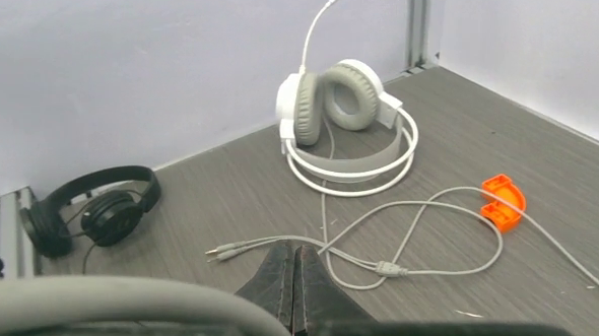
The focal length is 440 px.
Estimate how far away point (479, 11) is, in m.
0.709
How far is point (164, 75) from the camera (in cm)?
67.1
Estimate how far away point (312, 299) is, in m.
0.094
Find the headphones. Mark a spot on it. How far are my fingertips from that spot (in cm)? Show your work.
Where the fingertips would meet: at (293, 254), depth ≈ 14.9 cm
Headphones: at (341, 93), depth ≈ 65.3 cm
Forward = object depth - fingertip depth = 65.3 - 14.9 = 50.4 cm
Right of the fingertips ≈ 6.1 cm
Down from the fingertips ≈ -17.8 cm
Total distance = √(forward² + right² + down²) = √(50.4² + 6.1² + (-17.8)²) = 53.8 cm
